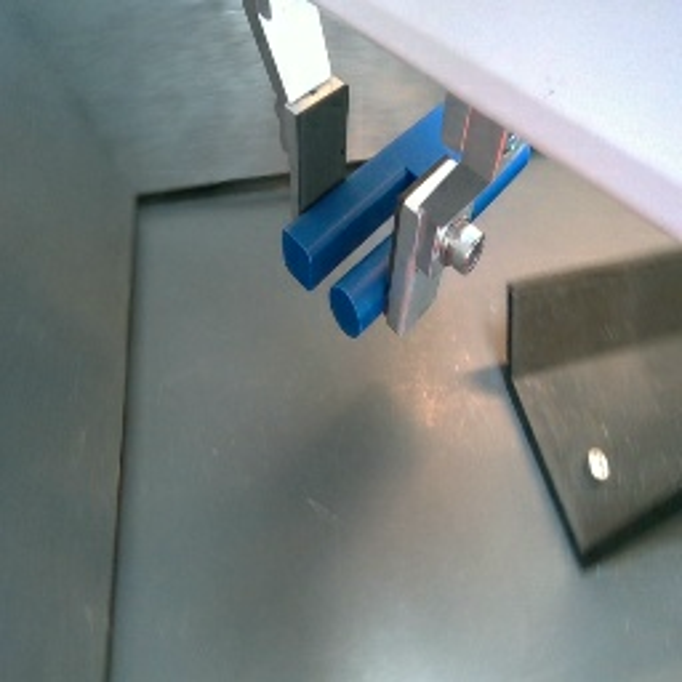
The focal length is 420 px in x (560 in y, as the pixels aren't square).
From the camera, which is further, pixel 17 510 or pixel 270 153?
pixel 270 153

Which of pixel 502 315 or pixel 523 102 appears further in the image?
pixel 502 315

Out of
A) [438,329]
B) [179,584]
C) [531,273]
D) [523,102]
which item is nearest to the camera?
[523,102]

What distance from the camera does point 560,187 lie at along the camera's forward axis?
315mm

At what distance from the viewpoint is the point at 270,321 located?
24.7 cm

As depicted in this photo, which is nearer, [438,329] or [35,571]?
[35,571]

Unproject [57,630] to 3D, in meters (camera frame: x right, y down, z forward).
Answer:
(-0.102, 0.079, 0.152)

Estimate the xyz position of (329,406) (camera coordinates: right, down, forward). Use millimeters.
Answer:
(-2, 25, 224)

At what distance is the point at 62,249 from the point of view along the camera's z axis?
214 mm

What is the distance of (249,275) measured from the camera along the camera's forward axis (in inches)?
10.29

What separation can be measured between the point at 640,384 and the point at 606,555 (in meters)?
0.092

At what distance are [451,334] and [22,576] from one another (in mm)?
219

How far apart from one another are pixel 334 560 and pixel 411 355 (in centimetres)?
9.7

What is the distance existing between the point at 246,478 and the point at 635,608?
184 mm

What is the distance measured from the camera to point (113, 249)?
24.2 cm

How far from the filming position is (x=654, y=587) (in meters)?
0.191

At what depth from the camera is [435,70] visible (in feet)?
0.249

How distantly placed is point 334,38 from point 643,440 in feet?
0.863

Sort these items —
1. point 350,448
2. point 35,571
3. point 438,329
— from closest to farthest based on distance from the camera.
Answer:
point 35,571
point 350,448
point 438,329

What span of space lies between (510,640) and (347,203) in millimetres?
155

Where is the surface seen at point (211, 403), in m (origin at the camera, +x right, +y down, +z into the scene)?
(-0.064, 0.024, 0.222)

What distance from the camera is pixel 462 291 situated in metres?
0.264

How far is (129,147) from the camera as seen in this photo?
270 mm
